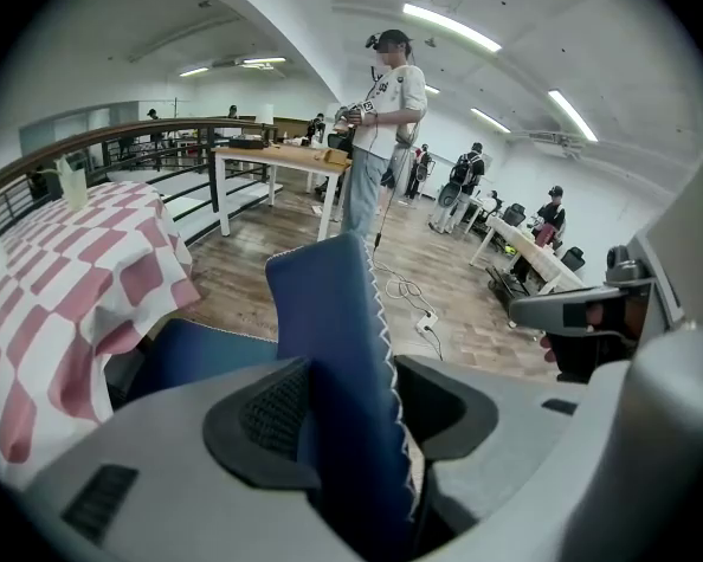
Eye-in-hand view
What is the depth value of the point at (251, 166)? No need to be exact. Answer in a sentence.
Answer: As far as I can tell, the point at (251, 166) is 8 feet from the camera.
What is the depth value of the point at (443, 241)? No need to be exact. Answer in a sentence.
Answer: As far as I can tell, the point at (443, 241) is 9 feet from the camera.
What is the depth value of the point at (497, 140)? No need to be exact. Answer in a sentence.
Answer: As far as I can tell, the point at (497, 140) is 13 feet from the camera.
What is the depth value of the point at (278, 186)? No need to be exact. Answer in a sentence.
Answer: As far as I can tell, the point at (278, 186) is 8 feet from the camera.
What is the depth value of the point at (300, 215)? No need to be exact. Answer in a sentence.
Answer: As far as I can tell, the point at (300, 215) is 7 feet from the camera.
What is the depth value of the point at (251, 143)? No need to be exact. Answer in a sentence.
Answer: As far as I can tell, the point at (251, 143) is 3 feet from the camera.
